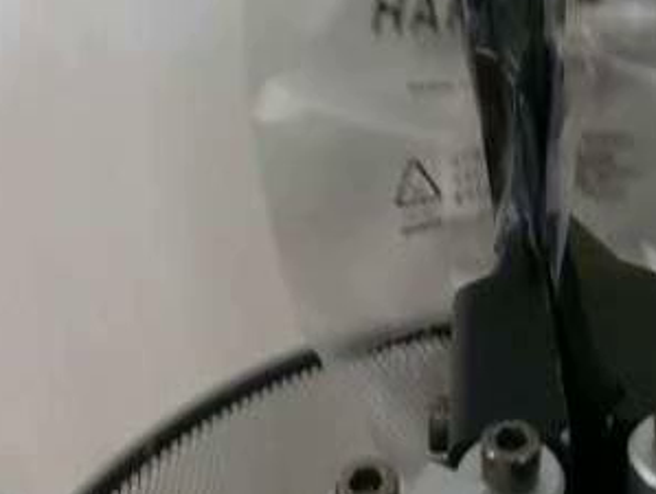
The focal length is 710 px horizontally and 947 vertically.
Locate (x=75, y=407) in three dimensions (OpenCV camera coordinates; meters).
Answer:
(-0.232, 0.114, 0.730)

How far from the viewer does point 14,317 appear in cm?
75.3

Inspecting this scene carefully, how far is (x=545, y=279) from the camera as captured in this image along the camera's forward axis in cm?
12.0

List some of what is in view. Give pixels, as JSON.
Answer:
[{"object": "garbage bag", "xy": [521, 5]}]

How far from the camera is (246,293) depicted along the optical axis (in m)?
0.57

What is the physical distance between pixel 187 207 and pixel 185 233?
17 millimetres

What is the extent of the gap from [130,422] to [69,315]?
9.3 centimetres

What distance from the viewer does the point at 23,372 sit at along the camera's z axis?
2.511ft

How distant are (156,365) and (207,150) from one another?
0.17 meters

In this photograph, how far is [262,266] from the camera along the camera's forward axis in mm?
560

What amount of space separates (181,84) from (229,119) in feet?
0.15

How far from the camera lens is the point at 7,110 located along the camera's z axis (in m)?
0.69

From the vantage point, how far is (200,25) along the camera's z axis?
1.776 ft

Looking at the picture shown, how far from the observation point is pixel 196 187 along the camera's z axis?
0.58 m

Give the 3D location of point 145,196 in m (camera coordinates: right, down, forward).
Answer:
(-0.142, -0.030, 0.612)

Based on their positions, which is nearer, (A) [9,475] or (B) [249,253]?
(B) [249,253]
